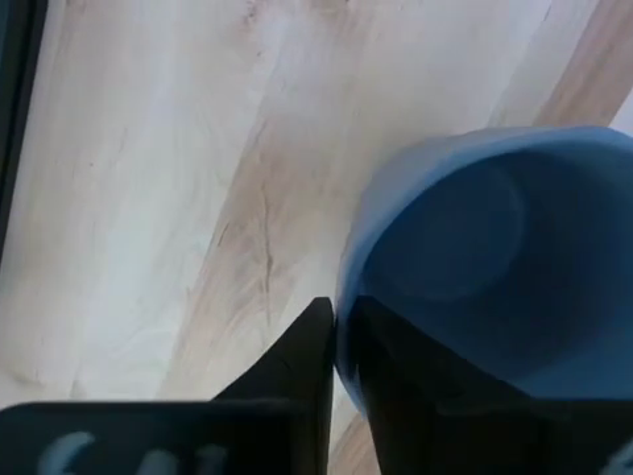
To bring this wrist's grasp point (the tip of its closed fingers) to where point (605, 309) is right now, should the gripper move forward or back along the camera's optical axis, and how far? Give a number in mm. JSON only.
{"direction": "forward", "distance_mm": 18}

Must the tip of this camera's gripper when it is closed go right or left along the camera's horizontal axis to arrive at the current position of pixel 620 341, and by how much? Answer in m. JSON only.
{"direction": "right", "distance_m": 0.078}

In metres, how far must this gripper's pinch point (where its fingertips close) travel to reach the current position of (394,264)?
0.078

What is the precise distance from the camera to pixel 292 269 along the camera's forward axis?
198mm

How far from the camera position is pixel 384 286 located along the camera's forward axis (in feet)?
0.600

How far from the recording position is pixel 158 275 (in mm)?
203

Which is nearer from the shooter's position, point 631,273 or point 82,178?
point 631,273

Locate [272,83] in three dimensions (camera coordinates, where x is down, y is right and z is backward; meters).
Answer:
(-0.063, -0.018, -0.176)

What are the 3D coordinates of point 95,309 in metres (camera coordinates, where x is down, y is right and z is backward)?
(0.036, -0.112, -0.211)

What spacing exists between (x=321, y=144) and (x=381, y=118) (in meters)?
0.027

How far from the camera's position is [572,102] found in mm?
171

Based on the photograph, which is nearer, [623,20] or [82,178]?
[623,20]

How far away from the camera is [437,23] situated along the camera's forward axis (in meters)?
0.166

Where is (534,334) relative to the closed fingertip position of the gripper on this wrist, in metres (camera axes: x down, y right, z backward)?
(0.013, 0.067, -0.036)

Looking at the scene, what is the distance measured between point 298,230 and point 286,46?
0.251ft

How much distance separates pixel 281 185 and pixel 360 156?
0.036 meters

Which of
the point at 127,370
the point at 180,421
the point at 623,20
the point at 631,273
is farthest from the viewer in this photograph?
the point at 127,370

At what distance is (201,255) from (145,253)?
0.027 m

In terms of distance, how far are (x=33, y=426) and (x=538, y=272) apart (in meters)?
0.166

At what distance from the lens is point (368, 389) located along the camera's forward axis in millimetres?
89

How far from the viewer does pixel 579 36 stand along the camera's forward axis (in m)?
0.164

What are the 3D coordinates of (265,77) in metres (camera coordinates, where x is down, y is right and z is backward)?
(-0.066, -0.021, -0.175)

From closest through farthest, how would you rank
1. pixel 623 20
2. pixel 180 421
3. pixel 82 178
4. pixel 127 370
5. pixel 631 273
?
pixel 180 421, pixel 631 273, pixel 623 20, pixel 82 178, pixel 127 370

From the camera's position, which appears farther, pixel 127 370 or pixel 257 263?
pixel 127 370

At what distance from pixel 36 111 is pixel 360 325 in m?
0.179

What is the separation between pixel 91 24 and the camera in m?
0.173

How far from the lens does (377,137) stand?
0.179m
